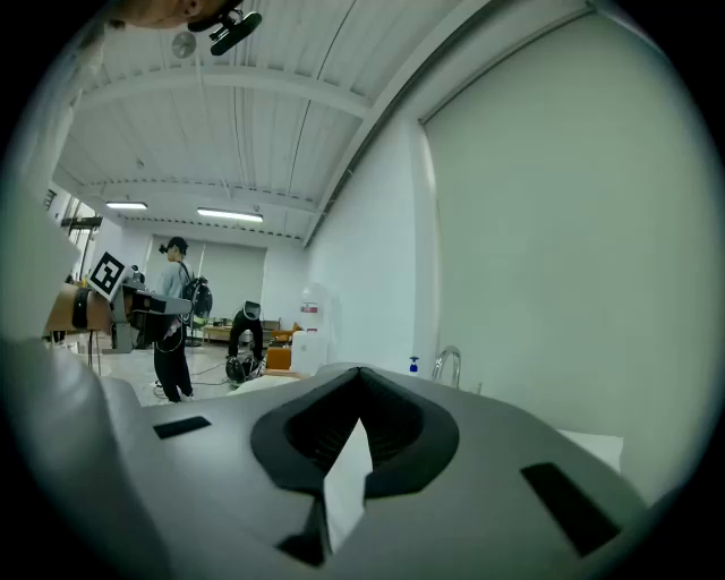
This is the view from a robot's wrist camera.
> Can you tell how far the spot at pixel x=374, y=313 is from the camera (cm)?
105.5
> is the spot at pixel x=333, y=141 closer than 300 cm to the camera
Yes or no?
yes
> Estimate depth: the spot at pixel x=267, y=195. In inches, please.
91.1
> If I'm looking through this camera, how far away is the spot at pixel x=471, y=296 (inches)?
25.2
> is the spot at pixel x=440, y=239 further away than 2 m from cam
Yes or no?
no
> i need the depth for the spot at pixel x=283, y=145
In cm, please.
149.1
